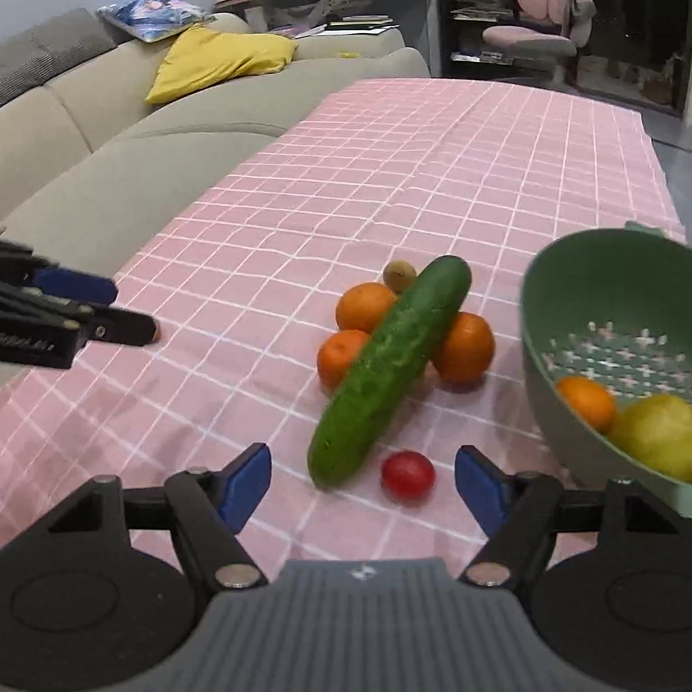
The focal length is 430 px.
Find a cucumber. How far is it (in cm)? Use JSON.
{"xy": [390, 366], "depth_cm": 24.4}
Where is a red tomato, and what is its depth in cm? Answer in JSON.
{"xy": [407, 474], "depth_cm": 23.7}
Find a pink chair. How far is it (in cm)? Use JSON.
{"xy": [530, 36], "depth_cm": 160.6}
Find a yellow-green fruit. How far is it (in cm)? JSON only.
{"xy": [661, 435], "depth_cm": 18.8}
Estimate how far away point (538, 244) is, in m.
0.403
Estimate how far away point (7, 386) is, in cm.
38.7
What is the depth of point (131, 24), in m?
1.018
